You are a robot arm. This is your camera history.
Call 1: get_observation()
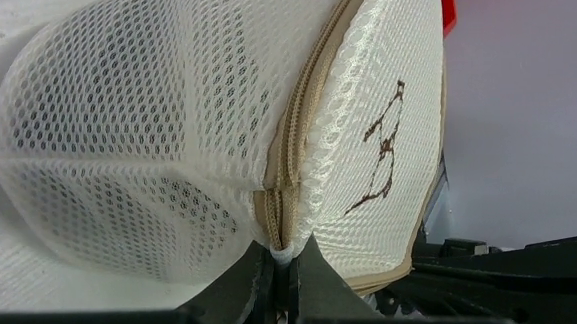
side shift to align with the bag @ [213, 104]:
left 2 cm
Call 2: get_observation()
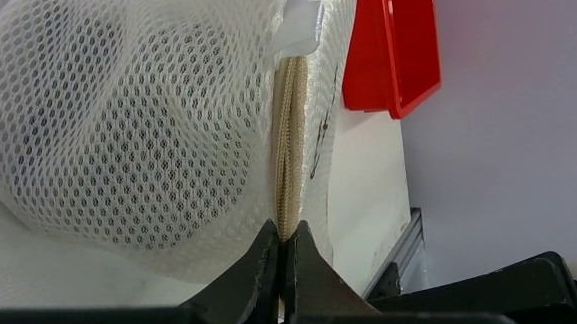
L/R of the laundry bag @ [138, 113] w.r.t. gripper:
left
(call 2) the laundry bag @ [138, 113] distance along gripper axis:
3 cm
